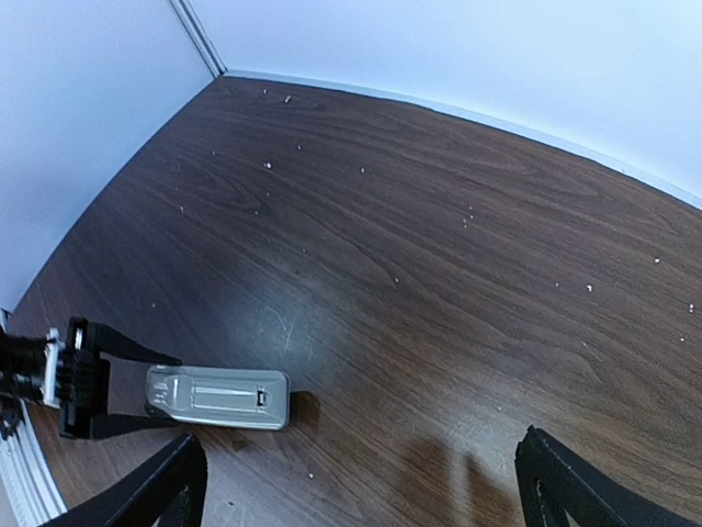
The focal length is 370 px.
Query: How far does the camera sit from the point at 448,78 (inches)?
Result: About 17.2 inches
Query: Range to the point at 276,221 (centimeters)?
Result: About 42.6 centimeters
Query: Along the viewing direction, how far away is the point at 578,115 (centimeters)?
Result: About 35.6 centimeters
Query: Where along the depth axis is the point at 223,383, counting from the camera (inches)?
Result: About 10.9 inches
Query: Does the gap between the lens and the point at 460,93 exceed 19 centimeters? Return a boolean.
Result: True
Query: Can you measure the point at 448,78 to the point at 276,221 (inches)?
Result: About 11.3 inches
